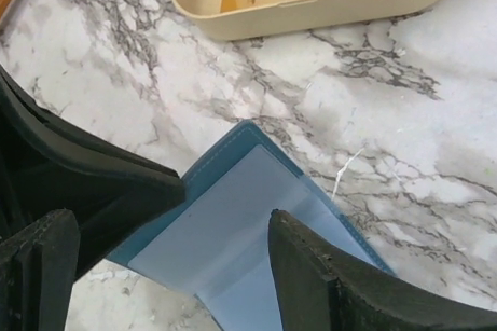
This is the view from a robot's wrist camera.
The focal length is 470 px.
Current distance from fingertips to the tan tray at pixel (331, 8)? about 203 mm
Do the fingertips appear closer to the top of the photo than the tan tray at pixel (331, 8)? no
